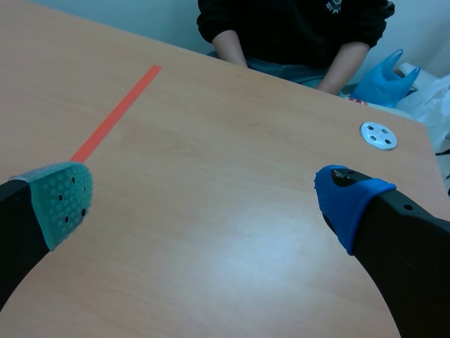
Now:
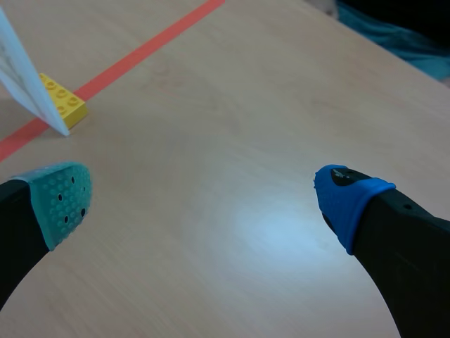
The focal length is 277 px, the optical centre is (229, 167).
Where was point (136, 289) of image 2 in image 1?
[171, 288]
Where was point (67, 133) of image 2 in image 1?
hidden
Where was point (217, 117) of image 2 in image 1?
[185, 154]
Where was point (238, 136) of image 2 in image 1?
[205, 163]
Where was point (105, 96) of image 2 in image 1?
[93, 160]
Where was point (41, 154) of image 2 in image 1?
hidden
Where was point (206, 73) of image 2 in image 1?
[165, 125]
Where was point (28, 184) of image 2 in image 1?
on the gripper
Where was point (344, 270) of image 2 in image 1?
[307, 229]
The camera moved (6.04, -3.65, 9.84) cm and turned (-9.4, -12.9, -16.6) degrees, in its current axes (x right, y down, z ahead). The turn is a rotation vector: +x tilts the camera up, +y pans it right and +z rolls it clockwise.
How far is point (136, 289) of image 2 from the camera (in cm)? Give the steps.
In image 1: (171, 288)
Lens distortion: small
Corrected for the turn = (171, 288) rotated by (9.4, 12.9, 16.6) degrees = (212, 224)
Parallax in x = 212 - 136 = 76 px
Pixels from centre = 212 - 229 = -17 px
Depth = (focal length * move right - pixels from centre * move ahead) / parallax = (277 * 6.04 - (-17) * 9.84) / 76 = (1673.08 - (-167.28)) / 76 = 1840.36 / 76 = 24.2 cm
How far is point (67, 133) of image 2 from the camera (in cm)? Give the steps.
In image 1: hidden, so can't triangulate
Estimated depth: about 29.1 cm
